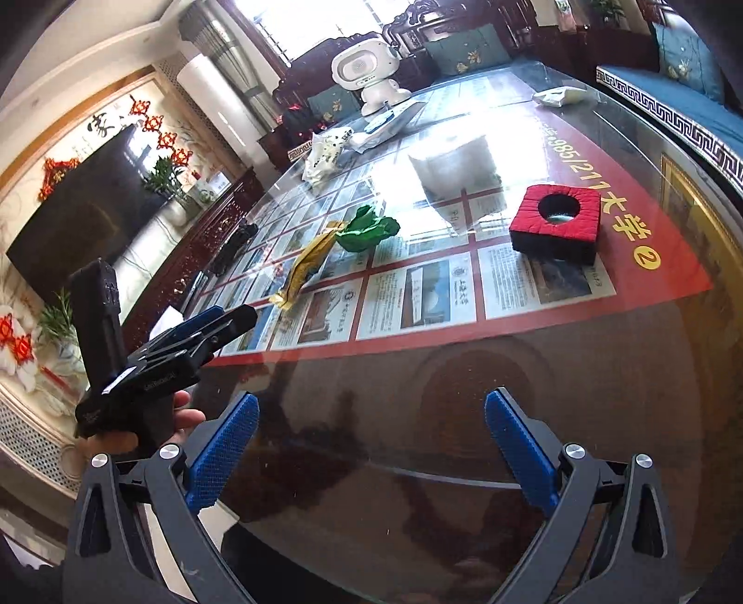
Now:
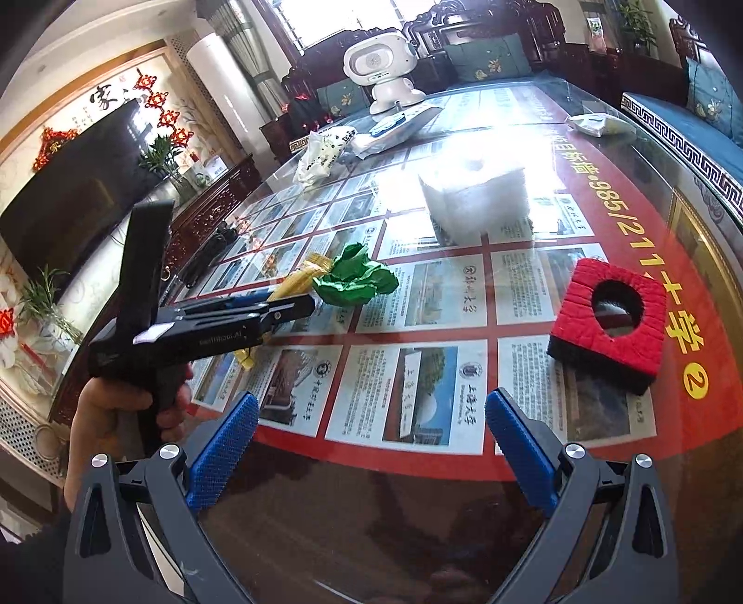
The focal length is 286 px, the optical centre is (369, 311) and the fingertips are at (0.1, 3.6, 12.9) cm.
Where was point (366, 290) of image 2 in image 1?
[377, 229]
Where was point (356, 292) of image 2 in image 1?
[370, 233]
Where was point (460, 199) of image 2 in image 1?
[440, 163]
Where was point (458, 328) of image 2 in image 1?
[448, 248]
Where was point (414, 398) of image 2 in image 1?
[421, 296]
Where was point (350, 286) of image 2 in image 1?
[365, 229]
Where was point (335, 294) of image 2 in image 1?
[354, 239]
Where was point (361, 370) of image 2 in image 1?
[379, 288]
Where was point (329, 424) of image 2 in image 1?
[358, 329]
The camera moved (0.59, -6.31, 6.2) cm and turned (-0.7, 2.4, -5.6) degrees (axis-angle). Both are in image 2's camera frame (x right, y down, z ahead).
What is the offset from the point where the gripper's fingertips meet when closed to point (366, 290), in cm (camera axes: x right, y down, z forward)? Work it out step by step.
Same point in image 1: (377, 229)
Lens distortion: small
With the camera's turn undone = (377, 229) rotated by (0.7, -2.4, 5.6) degrees = (373, 226)
Disparity in y = 226 - 290 = -64 px
Pixels from centre = 226 - 311 = -85 px
Depth = (focal length × move down - pixels from centre × move ahead) / disparity = (286 × (-6.31) - (-85) × 6.2) / (-64) = (-1804.66 - (-527)) / (-64) = -1277.66 / (-64) = 20.0 cm
Right of the camera = (x - centre x) × depth / focal length = (366 - 369) × 20.0 / 286 = -0.2 cm
Down from the camera = (y - centre y) × depth / focal length = (290 - 311) × 20.0 / 286 = -1.5 cm
Offset = (right, down, depth) - fingertips = (-0.2, -1.5, 20.0) - (0.1, 3.6, 12.9) = (-0.3, -5.1, 7.1) cm
Would closing now pinch that exact spot? no
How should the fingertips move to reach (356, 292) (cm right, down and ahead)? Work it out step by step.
Same point in image 1: (370, 233)
Lens distortion: small
With the camera's turn undone = (370, 233) rotated by (0.7, -2.4, 5.6) degrees = (366, 229)
Disparity in y = 229 - 292 = -63 px
Pixels from centre = 229 - 311 = -82 px
Depth = (focal length × move down - pixels from centre × move ahead) / disparity = (286 × (-6.31) - (-82) × 6.2) / (-63) = (-1804.66 - (-508.4)) / (-63) = -1296.26 / (-63) = 20.6 cm
Right of the camera = (x - centre x) × depth / focal length = (356 - 369) × 20.6 / 286 = -0.9 cm
Down from the camera = (y - centre y) × depth / focal length = (292 - 311) × 20.6 / 286 = -1.4 cm
Offset = (right, down, depth) - fingertips = (-0.9, -1.4, 20.6) - (0.1, 3.6, 12.9) = (-1.0, -5.0, 7.7) cm
Would closing now pinch that exact spot? no
